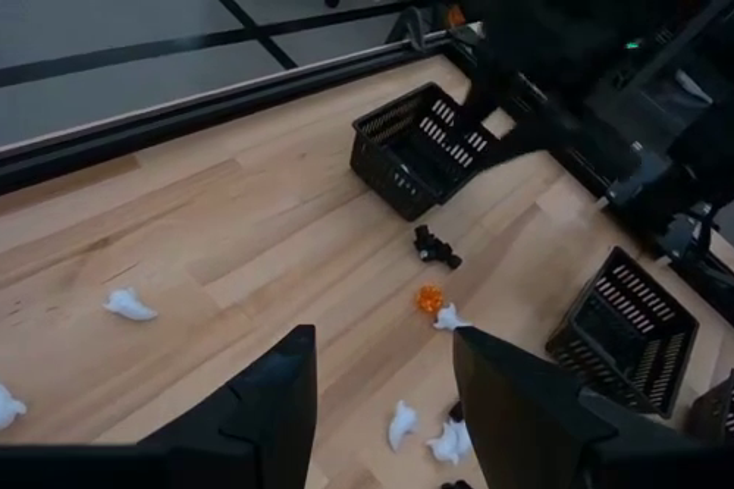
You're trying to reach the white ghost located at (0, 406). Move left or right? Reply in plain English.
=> left
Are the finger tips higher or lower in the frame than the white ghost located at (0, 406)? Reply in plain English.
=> In the frame, the finger tips appear higher than the white ghost located at (0, 406).
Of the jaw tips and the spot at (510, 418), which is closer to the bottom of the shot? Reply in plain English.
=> The spot at (510, 418) is closer to the bottom edge than the jaw tips.
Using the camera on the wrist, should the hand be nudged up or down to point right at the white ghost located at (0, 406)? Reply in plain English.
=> The gripper should go down.
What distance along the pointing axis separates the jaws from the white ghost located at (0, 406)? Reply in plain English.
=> Looks like 12.0 cm.
